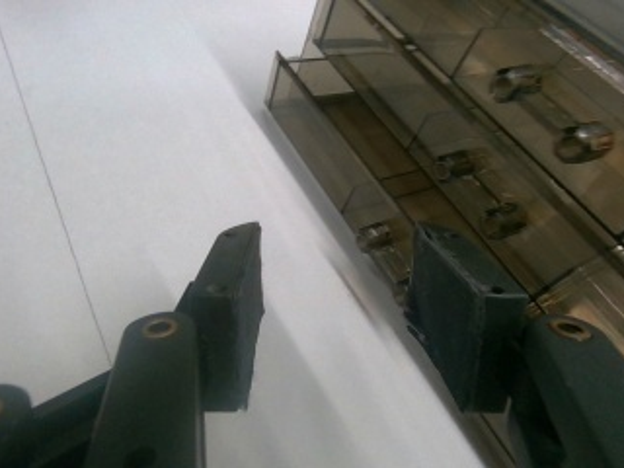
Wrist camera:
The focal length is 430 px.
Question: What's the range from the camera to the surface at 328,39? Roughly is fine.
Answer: 0.19 m

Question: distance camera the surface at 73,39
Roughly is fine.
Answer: 0.22 m

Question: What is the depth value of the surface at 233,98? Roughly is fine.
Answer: 0.22 m

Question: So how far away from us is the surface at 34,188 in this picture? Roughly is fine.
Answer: 0.16 m

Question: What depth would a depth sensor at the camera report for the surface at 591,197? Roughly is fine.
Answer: 0.12 m

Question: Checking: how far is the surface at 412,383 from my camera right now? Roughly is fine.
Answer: 0.15 m

